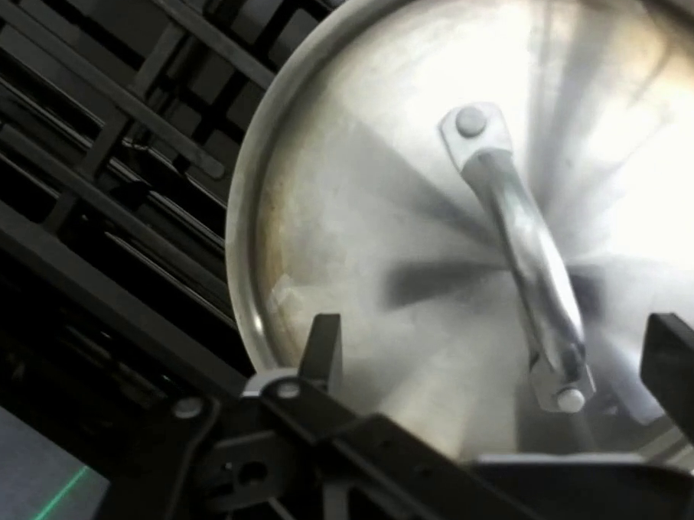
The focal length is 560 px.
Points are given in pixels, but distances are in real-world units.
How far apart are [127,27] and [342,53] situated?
6.78 inches

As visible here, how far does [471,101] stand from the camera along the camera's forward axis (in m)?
0.17

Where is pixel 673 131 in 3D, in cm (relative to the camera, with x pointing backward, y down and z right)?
(-16.4, -3.9, 9.9)

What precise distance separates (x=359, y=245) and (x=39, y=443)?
27.1 cm

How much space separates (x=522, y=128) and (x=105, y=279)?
23.6 centimetres

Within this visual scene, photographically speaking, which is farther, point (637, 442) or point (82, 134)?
point (82, 134)

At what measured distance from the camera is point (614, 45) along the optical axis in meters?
0.16

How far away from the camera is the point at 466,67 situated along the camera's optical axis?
0.17m

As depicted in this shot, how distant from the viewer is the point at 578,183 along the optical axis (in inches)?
6.58

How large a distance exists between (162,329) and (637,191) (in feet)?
0.80

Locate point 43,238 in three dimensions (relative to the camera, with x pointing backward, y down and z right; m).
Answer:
(-0.311, -0.011, -0.160)

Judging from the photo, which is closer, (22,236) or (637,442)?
(637,442)

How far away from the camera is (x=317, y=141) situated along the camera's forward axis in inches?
7.39

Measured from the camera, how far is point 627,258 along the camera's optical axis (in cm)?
16.9

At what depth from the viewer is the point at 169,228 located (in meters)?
0.32

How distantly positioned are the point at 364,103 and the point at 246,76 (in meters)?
0.12

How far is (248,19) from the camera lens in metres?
0.29

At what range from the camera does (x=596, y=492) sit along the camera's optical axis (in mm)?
85

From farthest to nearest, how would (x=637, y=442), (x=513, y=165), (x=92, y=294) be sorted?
(x=92, y=294) → (x=637, y=442) → (x=513, y=165)

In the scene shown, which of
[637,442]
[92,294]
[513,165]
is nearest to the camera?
[513,165]

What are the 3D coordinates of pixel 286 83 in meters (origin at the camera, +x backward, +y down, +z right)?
(-0.183, -0.057, -0.019)

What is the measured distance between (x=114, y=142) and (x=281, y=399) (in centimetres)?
23.2

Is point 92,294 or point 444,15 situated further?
point 92,294
